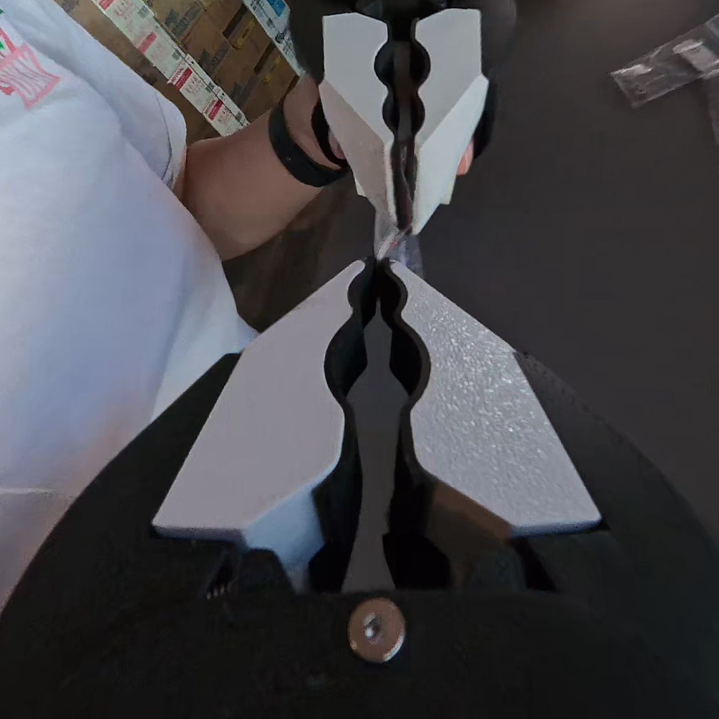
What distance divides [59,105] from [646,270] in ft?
1.006

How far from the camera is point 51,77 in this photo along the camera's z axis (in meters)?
0.249

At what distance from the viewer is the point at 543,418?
8.0cm

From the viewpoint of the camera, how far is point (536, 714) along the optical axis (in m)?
0.048

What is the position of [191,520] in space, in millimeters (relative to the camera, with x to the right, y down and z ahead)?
(-23, 22, 70)

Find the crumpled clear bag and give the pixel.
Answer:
(395, 244)

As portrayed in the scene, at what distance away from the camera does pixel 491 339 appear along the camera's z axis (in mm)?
98

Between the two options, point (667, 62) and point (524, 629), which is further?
point (667, 62)

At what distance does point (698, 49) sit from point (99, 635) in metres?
0.343

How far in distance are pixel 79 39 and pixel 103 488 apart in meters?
0.349

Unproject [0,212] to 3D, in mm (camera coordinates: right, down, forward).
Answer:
(-156, -66, 208)

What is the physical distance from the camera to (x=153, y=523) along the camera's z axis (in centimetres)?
7.0

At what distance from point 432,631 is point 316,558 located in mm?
170

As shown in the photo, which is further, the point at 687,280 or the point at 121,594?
the point at 687,280

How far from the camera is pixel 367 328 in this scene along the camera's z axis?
0.270 metres

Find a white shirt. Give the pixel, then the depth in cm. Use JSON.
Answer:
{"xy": [9, 229], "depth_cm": 21.0}

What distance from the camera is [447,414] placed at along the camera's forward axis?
0.082m

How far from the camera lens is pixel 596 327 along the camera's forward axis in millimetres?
197
